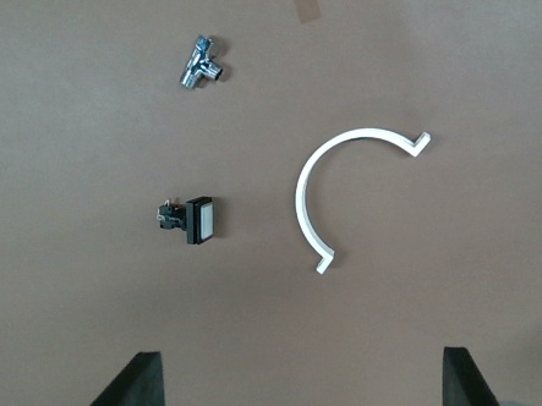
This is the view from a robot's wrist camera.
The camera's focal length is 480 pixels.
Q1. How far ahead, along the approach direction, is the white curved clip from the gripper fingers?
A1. About 353 mm.

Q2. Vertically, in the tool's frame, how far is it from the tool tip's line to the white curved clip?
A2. Approximately 67 mm up.

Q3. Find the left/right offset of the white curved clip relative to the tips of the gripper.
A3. 91 mm to the right to line up with the white curved clip.

